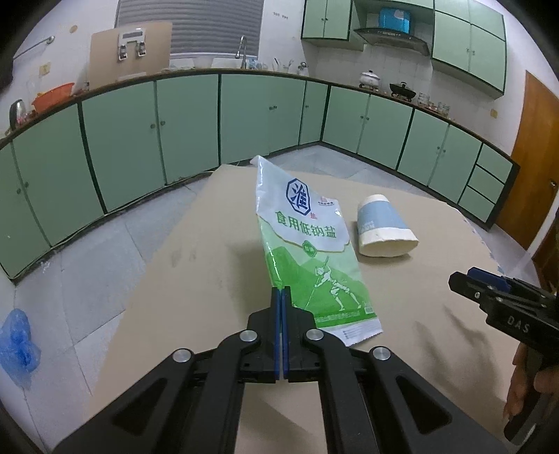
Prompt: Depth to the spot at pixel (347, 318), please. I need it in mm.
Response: 155

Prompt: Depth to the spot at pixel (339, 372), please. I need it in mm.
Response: 59

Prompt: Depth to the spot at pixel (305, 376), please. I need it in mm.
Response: 69

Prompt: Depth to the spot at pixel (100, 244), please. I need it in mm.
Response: 841

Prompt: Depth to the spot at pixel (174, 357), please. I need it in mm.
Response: 63

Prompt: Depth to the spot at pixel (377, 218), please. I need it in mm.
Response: 243

